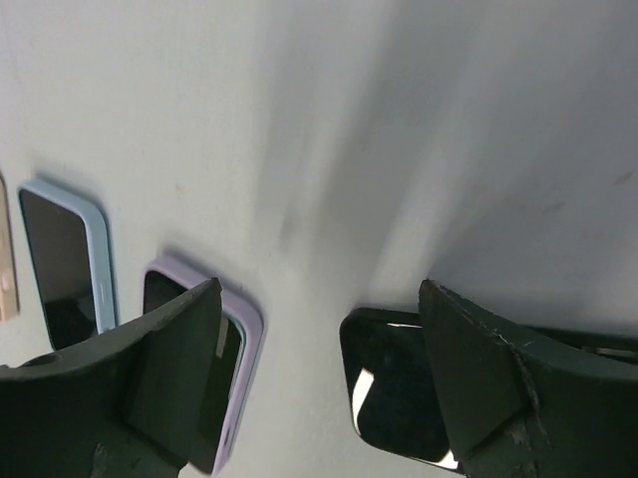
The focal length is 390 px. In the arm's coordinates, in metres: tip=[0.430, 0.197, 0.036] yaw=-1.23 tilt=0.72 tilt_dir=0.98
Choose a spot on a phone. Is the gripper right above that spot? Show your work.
Phone: pixel (67, 236)
Going straight down, the gripper lands at: (342, 267)
Error right in the image ≈ -0.185 m
Error up in the image ≈ -0.010 m, ignoring height (the point only appears above the landing spot because of the viewpoint)
Image right, in the arm's axes = (cos(yaw), sin(yaw)) = (cos(-1.23), sin(-1.23)) = (0.334, -0.942)
Image up, in the arm's axes = (-sin(yaw), cos(yaw)) = (0.942, 0.334)
Move = error right × image right + error up × image up = -0.185 × (0.334, -0.942) + (-0.010) × (0.942, 0.334) = (-0.071, 0.171) m
Goal = tip + move = (0.430, 0.197) + (-0.071, 0.171) = (0.359, 0.368) m
Distance to move = √((-0.071)² + 0.171²) = 0.185 m
Lined up (within 0.02 m)? 0.185 ≥ 0.02, so no
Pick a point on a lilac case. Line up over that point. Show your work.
Lilac case: pixel (237, 309)
Going straight down, the gripper lands at: (342, 267)
Error right in the image ≈ -0.056 m
Error up in the image ≈ -0.032 m
Image right, in the arm's axes = (cos(yaw), sin(yaw)) = (cos(-1.23), sin(-1.23)) = (0.334, -0.942)
Image up, in the arm's axes = (-sin(yaw), cos(yaw)) = (0.942, 0.334)
Move = error right × image right + error up × image up = -0.056 × (0.334, -0.942) + (-0.032) × (0.942, 0.334) = (-0.049, 0.042) m
Goal = tip + move = (0.430, 0.197) + (-0.049, 0.042) = (0.381, 0.239) m
Distance to move = √((-0.049)² + 0.042²) = 0.065 m
Lined up before moving (within 0.02 m)? 0.065 ≥ 0.02, so no
